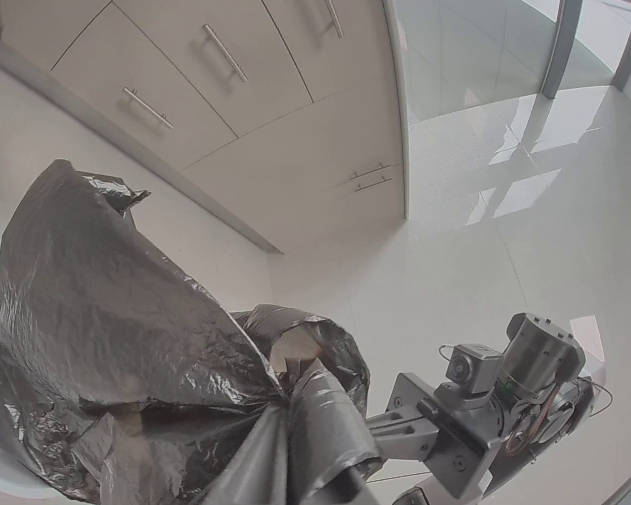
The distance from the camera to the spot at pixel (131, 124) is 20.3 inches.
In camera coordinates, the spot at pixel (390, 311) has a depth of 44.7 inches.
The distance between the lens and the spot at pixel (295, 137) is 27.7 inches.
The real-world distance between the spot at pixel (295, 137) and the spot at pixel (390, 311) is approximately 32.9 inches.
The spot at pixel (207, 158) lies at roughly 27.4 inches from the camera.
